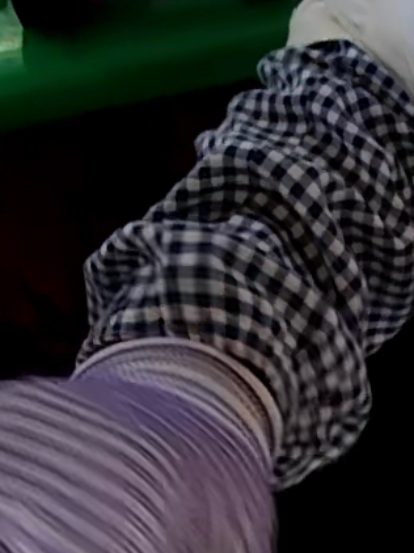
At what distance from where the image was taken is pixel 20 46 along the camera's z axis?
501mm

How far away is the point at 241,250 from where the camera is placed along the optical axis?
0.207m

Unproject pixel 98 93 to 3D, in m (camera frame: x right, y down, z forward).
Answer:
(-0.073, -0.124, 0.509)

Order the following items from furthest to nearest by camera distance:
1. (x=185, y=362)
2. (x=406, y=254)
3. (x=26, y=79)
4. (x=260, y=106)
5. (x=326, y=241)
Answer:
(x=26, y=79), (x=260, y=106), (x=406, y=254), (x=326, y=241), (x=185, y=362)

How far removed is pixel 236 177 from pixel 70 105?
0.969 ft

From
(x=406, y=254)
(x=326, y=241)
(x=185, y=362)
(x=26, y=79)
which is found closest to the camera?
(x=185, y=362)

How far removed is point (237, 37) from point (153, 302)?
35.4 cm

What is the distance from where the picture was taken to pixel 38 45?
19.72 inches

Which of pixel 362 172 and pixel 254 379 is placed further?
pixel 362 172

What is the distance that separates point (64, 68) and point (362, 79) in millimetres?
274

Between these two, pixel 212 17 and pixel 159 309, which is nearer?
pixel 159 309

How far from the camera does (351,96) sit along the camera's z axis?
26.8 centimetres

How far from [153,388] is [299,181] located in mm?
87

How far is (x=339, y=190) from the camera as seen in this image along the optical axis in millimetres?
242

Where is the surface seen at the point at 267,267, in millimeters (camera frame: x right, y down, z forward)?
(17, -2, 210)

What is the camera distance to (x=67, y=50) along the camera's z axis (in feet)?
1.664

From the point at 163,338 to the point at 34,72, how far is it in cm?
34.9

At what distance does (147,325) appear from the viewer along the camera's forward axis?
0.204 m

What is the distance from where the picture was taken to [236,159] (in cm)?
23.9

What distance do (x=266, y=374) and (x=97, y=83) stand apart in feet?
1.167

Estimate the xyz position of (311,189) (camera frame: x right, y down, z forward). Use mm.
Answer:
(32, -27, 231)

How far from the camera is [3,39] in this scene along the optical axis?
1.674 ft

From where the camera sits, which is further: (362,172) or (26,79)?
(26,79)
